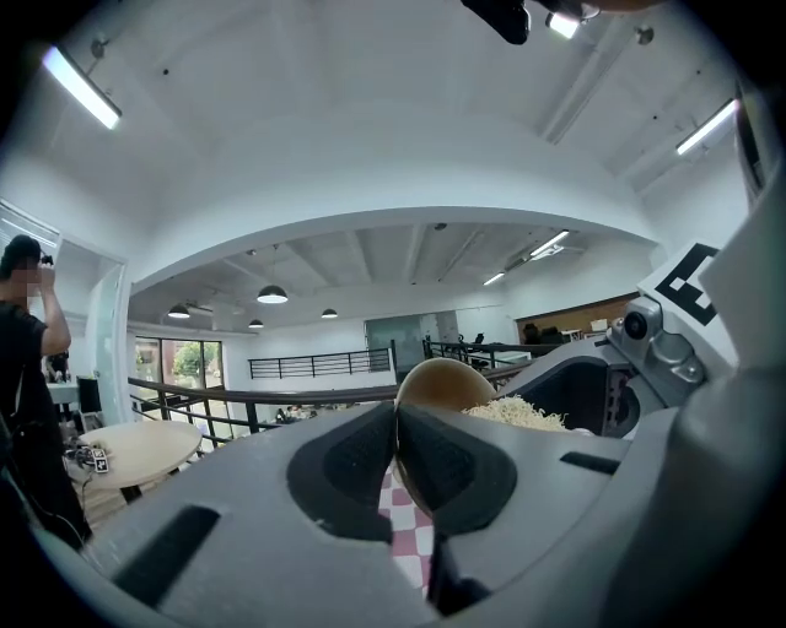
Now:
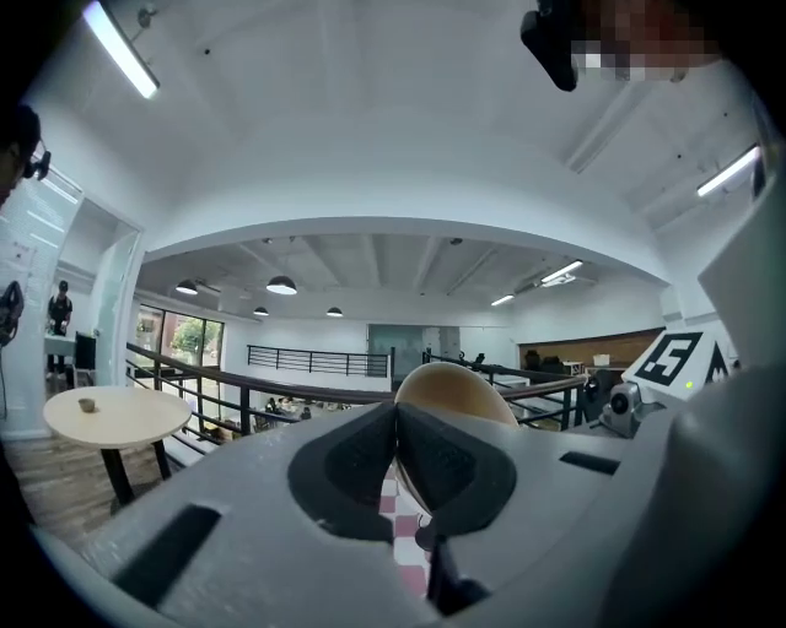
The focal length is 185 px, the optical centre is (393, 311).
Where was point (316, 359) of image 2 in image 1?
[318, 363]
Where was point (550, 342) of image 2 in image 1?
[547, 314]
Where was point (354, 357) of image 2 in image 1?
[355, 355]
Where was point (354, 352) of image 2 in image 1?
[354, 350]
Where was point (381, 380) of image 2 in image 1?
[385, 374]
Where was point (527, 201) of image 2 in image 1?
[505, 177]
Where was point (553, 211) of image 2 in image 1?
[532, 184]
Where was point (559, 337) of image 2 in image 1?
[555, 308]
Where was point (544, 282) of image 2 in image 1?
[533, 256]
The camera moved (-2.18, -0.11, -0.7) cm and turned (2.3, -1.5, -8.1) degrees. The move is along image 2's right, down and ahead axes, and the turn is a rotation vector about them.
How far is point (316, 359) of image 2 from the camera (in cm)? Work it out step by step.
Same point in image 1: (318, 363)
Lens distortion: small
Corrected for the turn = (318, 363) rotated by (-2.3, 1.5, 8.1) degrees = (316, 360)
Disparity in y = 360 - 359 = 1 px, too small to triangulate
Estimated depth ≈ 633.5 cm
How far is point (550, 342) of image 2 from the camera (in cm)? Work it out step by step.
Same point in image 1: (547, 314)
Lens distortion: too large to triangulate
Estimated depth ≈ 519.4 cm
